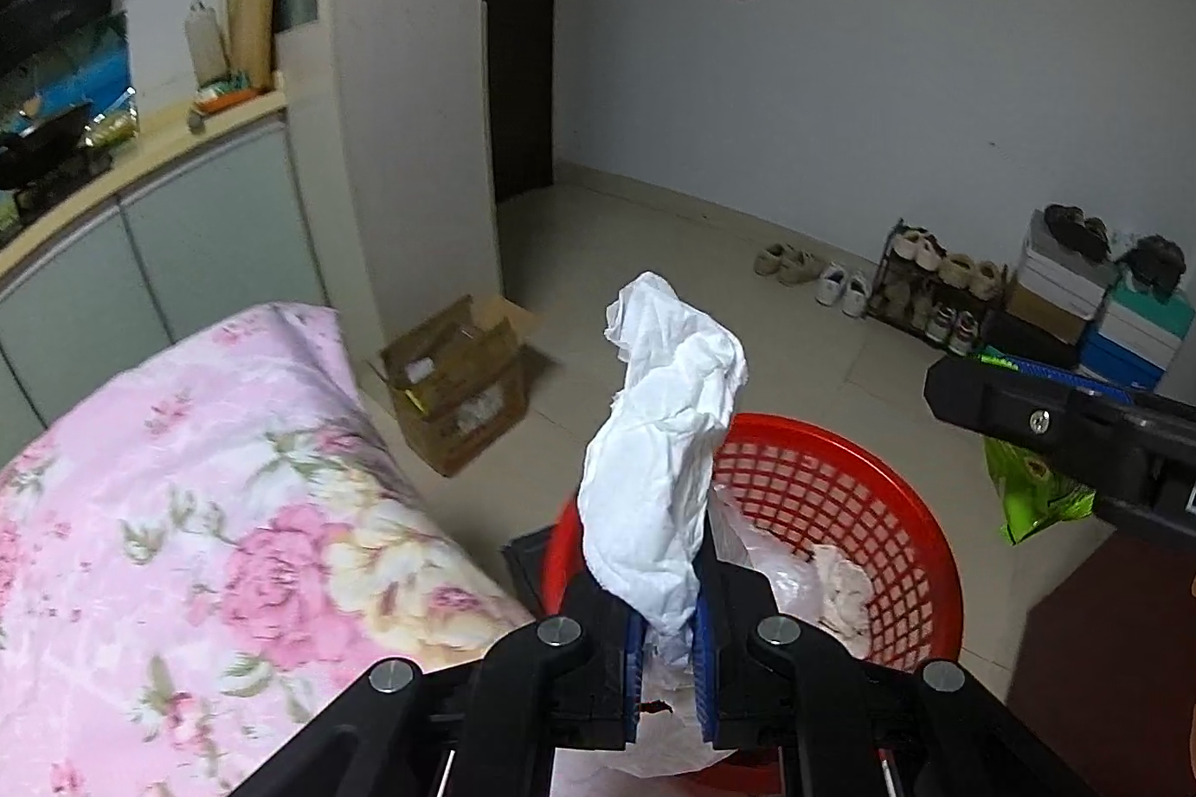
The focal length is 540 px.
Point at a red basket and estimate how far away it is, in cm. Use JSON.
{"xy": [801, 482], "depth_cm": 31.5}
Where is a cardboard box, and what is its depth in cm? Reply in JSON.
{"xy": [470, 396], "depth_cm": 101.4}
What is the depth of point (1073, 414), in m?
0.086
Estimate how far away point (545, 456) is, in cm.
112.9
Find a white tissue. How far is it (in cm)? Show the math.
Position in the image: (648, 466)
Edge pixels: (585, 457), (710, 477)
Apparent span = sqrt((710 - 585)^2 + (477 - 457)^2) = 127 px
Actual span ≈ 2.2 cm
Depth = focal length * actual span / apparent span = 540 * 2.2 / 127 = 9.4 cm
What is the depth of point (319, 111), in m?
0.670
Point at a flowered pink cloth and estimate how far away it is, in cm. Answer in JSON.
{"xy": [210, 544], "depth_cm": 18.6}
